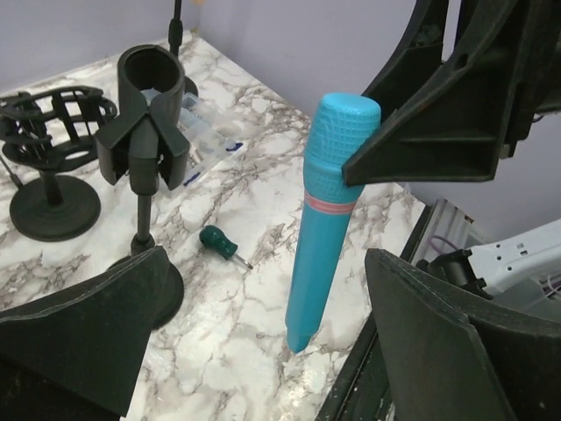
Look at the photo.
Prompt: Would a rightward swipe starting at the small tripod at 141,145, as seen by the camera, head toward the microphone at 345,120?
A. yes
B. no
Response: A. yes

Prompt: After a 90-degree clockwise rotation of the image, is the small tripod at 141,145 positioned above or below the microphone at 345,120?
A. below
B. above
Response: B. above

